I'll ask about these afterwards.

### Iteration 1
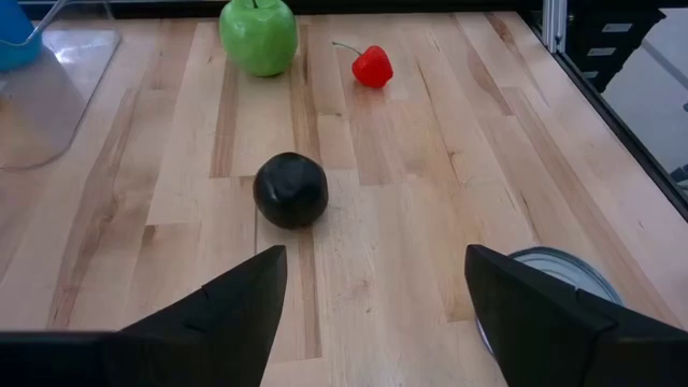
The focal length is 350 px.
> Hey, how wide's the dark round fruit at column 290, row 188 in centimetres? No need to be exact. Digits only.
6

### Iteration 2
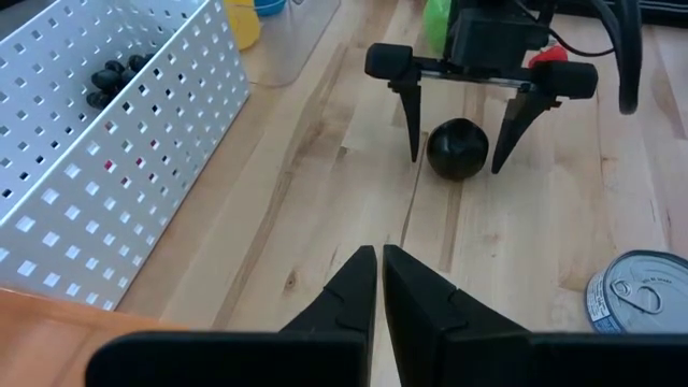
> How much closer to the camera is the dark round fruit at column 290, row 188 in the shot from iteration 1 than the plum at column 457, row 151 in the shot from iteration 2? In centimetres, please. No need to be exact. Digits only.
7
